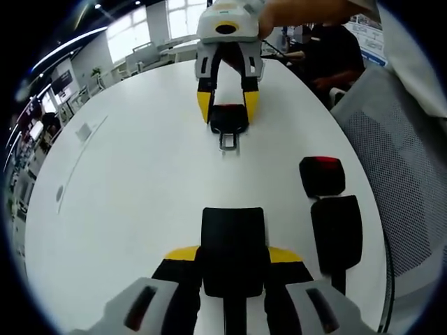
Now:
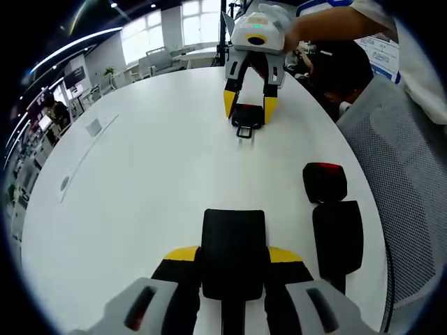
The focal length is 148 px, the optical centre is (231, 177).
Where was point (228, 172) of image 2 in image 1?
[222, 170]
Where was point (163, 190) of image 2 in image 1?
[158, 193]
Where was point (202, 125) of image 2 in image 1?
[193, 122]
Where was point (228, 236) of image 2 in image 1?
[228, 241]
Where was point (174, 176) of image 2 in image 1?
[167, 179]
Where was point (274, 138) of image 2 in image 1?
[268, 131]
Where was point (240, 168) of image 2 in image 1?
[235, 165]
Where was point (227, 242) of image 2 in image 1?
[227, 247]
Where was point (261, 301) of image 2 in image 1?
[262, 299]
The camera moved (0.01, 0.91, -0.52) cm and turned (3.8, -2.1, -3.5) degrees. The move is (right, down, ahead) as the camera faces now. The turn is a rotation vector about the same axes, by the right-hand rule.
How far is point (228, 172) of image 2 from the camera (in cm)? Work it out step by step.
Same point in image 1: (222, 170)
Lens distortion: small
Corrected for the turn = (222, 170) rotated by (-3.8, 2.1, 3.5) degrees = (228, 179)
Shift in y = 179 − 172 = 7 px, too small to triangulate
Depth by eye ≈ 17.9 cm
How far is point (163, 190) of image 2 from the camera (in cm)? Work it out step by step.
Same point in image 1: (158, 193)
Lens distortion: too large to triangulate
Depth by eye ≈ 16.3 cm
